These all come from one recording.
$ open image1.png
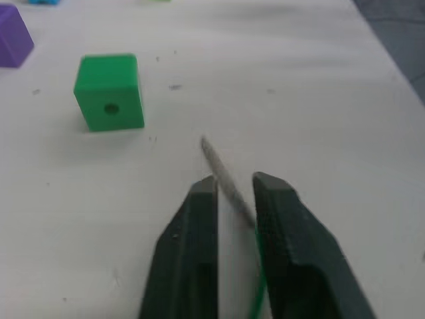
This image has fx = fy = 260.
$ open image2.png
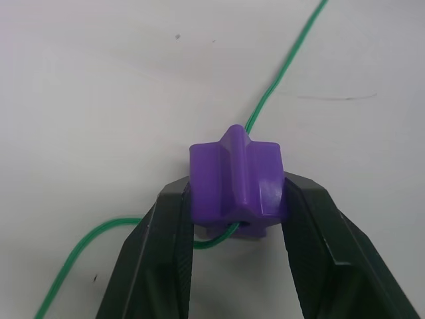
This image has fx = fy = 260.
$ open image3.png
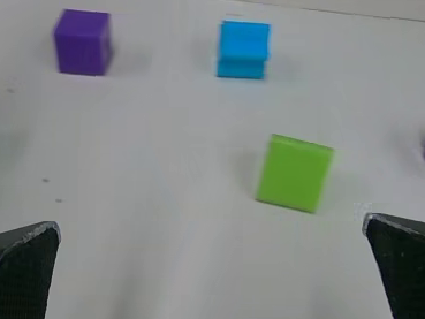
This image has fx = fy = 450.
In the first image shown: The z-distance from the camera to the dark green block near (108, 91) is 123 mm.
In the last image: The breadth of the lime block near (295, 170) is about 28 mm.
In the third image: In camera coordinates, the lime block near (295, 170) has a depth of 205 mm.
